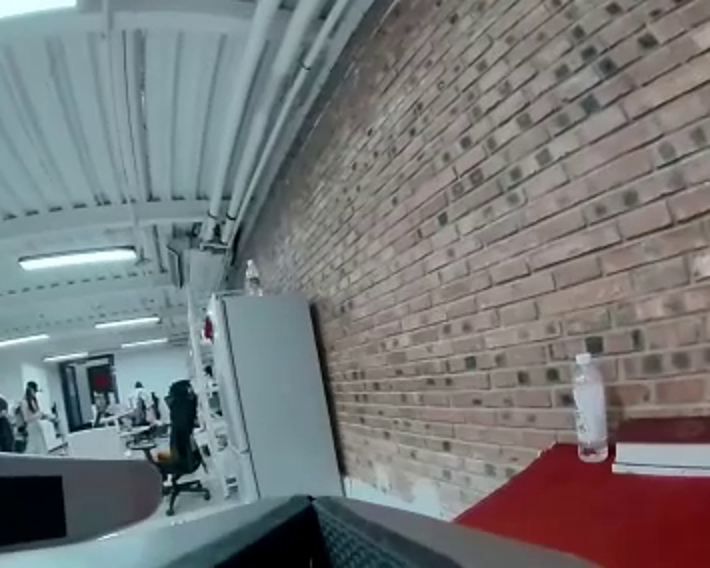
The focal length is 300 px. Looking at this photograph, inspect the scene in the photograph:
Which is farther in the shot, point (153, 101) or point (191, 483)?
point (191, 483)

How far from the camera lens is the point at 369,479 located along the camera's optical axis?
139.1 cm

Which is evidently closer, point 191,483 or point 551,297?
point 551,297

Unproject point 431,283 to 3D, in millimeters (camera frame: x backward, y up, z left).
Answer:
(-1072, 7, -265)

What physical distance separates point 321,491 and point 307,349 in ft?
2.722

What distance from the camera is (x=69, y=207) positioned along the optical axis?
2.145 meters

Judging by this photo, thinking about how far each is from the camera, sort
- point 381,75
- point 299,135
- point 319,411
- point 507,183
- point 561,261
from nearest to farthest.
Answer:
point 561,261, point 507,183, point 381,75, point 319,411, point 299,135

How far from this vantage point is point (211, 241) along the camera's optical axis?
2.980 metres

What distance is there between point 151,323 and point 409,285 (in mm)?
3852

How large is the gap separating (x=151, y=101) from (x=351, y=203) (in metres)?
1.565

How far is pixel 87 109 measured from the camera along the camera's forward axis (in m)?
1.454

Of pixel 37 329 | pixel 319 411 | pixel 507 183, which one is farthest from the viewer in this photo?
pixel 37 329

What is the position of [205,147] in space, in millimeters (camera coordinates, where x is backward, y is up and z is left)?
(-2253, 1160, 1163)

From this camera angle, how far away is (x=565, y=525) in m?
0.321

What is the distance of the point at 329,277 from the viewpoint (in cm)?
167.6

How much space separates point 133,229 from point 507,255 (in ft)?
11.143

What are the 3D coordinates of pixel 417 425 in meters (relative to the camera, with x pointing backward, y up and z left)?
(-1.116, -0.548, -0.261)

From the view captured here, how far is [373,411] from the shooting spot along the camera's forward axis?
4.469 feet

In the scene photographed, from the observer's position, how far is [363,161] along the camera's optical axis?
1367 mm

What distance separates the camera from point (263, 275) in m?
2.679

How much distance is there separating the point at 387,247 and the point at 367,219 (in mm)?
188

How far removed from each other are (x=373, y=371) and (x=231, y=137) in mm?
1622
